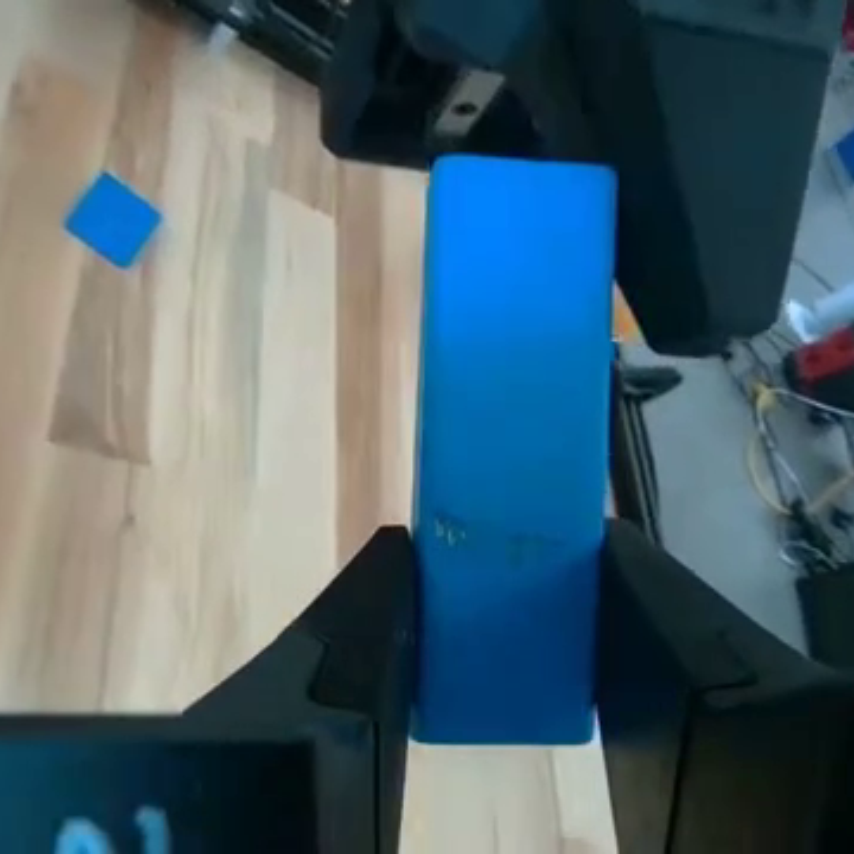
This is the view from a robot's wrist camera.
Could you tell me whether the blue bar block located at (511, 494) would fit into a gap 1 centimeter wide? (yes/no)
No.
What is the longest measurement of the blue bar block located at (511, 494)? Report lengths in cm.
7.4
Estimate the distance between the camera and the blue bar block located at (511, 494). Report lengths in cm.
9.8
